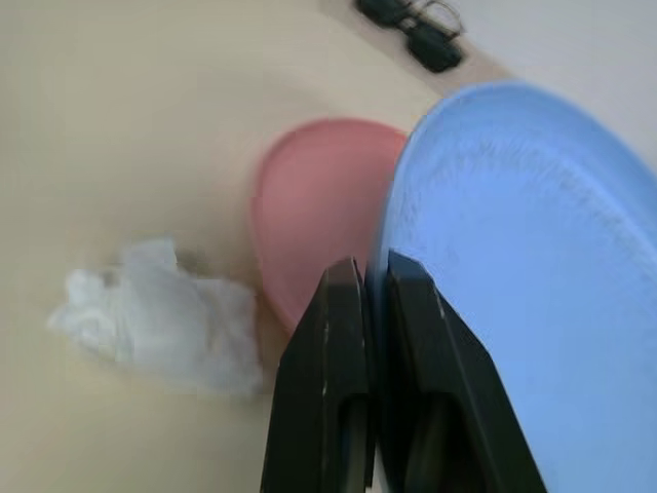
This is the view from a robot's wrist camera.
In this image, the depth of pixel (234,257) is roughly twenty-one centimetres.
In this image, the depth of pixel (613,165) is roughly eighteen centimetres.
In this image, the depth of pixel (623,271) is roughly eighteen centimetres.
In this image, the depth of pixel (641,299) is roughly eighteen centimetres.
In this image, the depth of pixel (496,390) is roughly six centimetres.
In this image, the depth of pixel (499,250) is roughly fifteen centimetres.
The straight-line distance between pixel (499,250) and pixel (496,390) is ten centimetres.
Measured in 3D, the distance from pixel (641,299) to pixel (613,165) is six centimetres.
